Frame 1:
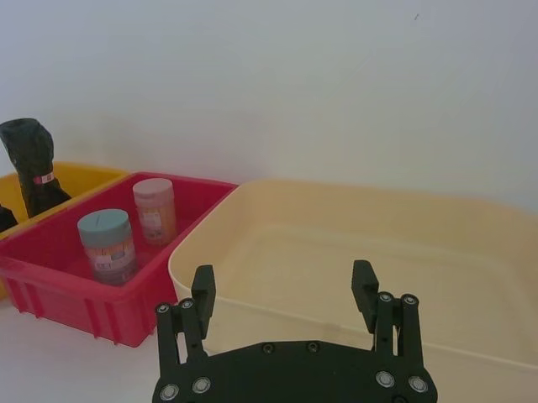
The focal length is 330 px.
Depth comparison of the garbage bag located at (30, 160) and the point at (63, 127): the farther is the point at (63, 127).
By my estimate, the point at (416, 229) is 42.3 cm from the camera.
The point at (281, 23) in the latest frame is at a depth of 38.3 cm.
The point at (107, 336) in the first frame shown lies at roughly 30.3 cm from the camera.
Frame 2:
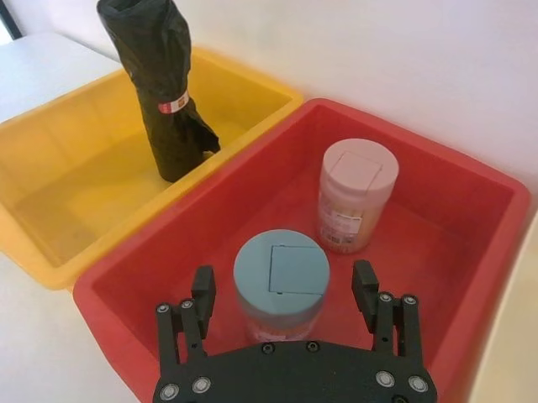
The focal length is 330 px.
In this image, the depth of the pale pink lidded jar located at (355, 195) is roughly 20.9 cm.
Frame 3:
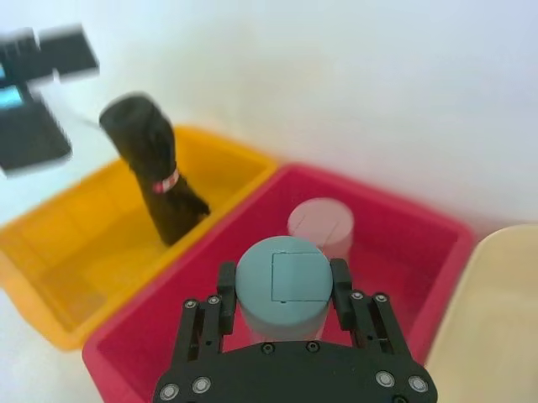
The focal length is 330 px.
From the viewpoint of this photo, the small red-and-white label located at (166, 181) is 30.0 cm away.
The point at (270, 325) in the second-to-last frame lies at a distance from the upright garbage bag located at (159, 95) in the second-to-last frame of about 18.0 cm.
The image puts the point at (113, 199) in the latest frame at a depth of 39.0 cm.
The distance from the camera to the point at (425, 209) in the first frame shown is 41.4 cm.
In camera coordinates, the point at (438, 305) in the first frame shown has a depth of 34.1 cm.
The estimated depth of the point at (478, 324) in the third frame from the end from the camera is 32.0 cm.
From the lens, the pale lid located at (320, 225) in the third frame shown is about 25.3 cm away.
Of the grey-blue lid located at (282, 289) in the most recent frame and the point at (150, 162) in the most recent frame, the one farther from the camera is the point at (150, 162) in the most recent frame.
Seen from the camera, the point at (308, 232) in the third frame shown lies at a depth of 25.0 cm.
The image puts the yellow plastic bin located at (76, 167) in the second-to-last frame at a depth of 33.4 cm.
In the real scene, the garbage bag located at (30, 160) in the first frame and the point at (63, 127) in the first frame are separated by 15.3 cm, point to point.
